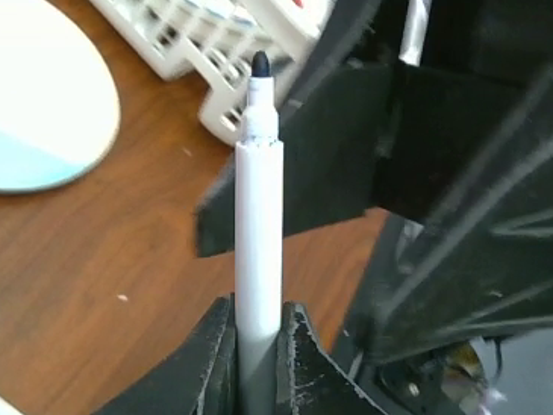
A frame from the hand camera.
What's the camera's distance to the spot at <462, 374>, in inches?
22.8 in
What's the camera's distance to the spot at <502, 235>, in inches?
5.1 in
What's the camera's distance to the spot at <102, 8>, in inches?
21.0 in
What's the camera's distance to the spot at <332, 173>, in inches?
6.9 in
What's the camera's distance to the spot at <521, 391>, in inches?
25.6 in
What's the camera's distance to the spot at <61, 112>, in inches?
17.6 in
